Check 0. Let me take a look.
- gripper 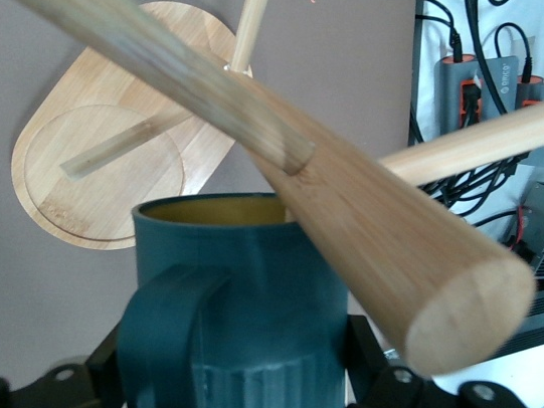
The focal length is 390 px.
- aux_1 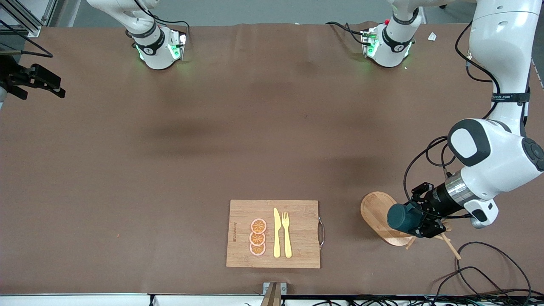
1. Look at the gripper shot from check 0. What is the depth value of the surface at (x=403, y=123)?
Roughly 392 millimetres.
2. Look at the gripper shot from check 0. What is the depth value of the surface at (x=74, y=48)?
About 273 millimetres.
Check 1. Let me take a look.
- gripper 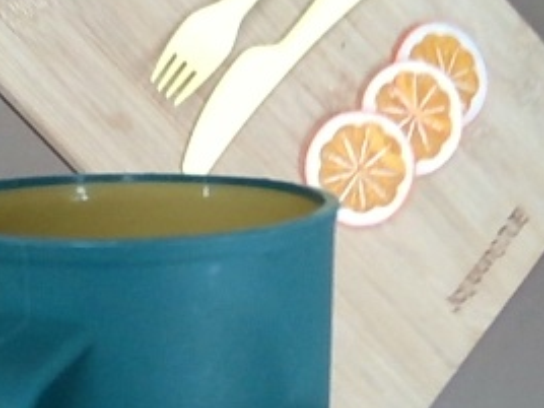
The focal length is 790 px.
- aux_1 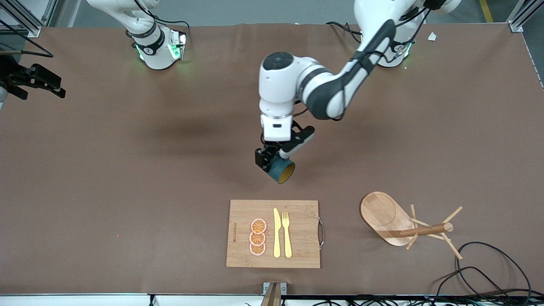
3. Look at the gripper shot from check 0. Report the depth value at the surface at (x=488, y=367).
Approximately 711 millimetres.
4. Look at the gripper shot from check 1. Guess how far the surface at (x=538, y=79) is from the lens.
Somewhere near 452 millimetres.
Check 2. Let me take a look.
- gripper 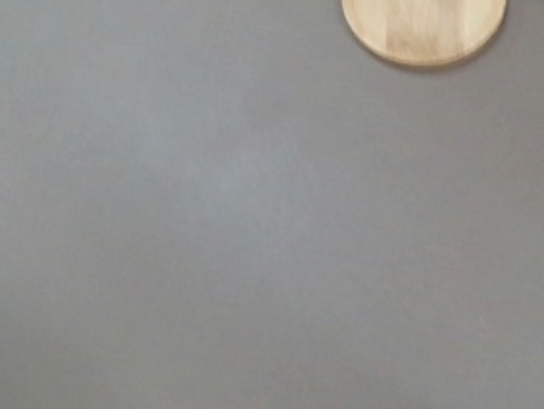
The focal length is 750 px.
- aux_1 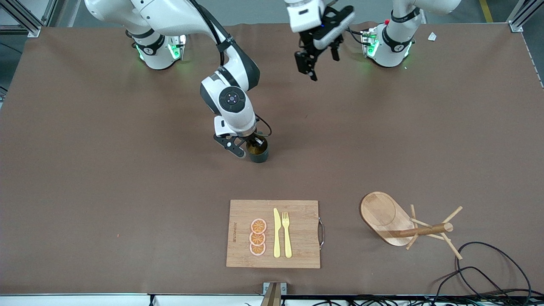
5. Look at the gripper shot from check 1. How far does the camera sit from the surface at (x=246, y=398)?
Close to 117 millimetres.
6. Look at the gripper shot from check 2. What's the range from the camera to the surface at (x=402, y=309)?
Estimated at 545 millimetres.
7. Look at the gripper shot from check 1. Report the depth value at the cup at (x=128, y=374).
107 millimetres or so.
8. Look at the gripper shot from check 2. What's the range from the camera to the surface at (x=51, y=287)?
Around 593 millimetres.
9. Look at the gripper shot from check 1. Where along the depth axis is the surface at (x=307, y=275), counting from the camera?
The camera is 123 millimetres from the surface at (x=307, y=275).
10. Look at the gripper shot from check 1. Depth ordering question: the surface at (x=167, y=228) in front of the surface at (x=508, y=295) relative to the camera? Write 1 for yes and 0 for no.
1
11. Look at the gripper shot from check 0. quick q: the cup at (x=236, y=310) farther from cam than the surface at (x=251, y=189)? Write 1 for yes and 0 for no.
0
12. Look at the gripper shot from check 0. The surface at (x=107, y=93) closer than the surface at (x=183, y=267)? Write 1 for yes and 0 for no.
0
